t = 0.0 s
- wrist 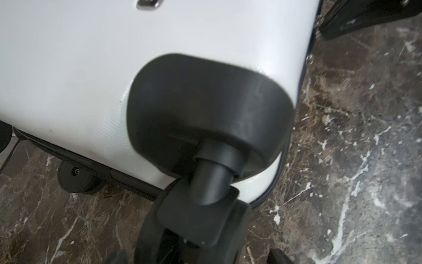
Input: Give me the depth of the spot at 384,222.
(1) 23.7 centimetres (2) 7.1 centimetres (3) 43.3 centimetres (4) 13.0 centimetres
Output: 1
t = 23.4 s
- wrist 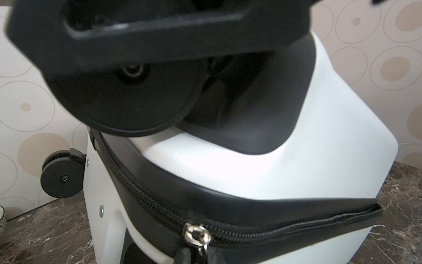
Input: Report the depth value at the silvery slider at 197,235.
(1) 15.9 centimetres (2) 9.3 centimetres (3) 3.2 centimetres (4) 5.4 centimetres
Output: 2
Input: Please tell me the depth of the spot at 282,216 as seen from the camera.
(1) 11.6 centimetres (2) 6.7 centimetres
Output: 1
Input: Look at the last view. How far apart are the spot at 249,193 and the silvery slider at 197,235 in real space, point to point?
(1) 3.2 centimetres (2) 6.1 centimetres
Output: 1
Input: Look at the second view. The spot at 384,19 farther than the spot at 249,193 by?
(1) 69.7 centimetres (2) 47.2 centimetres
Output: 2
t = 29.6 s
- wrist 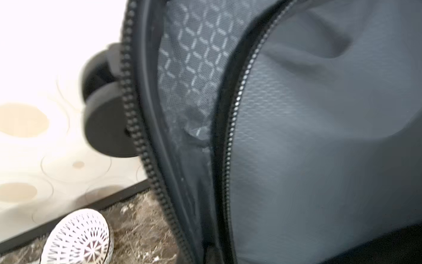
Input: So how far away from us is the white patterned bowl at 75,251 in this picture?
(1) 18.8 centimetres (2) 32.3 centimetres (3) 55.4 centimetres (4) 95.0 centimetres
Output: 2
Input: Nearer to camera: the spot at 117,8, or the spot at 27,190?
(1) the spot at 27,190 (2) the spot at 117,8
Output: 2
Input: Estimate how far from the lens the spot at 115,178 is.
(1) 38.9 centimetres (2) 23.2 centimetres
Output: 1
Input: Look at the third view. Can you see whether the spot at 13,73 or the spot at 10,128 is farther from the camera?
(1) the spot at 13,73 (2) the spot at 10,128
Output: 2
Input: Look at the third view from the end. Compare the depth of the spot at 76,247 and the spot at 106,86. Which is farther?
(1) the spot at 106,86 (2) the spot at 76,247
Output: 2
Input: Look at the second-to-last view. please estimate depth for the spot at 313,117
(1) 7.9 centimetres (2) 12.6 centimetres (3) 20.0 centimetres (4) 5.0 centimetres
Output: 2
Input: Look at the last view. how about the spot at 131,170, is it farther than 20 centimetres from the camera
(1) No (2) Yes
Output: 2
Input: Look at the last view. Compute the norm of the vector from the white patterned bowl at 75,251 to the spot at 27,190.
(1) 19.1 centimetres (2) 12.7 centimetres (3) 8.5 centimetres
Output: 2
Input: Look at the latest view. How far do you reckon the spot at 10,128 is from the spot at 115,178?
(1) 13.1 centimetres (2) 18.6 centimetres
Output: 2
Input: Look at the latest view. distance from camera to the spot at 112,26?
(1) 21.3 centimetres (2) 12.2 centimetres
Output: 1
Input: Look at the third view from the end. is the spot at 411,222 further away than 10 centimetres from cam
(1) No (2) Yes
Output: 2
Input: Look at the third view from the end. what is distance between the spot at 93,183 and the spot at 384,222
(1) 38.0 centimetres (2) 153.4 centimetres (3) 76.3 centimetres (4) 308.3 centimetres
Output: 1
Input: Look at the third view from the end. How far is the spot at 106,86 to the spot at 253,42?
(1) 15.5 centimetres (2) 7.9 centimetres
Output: 2
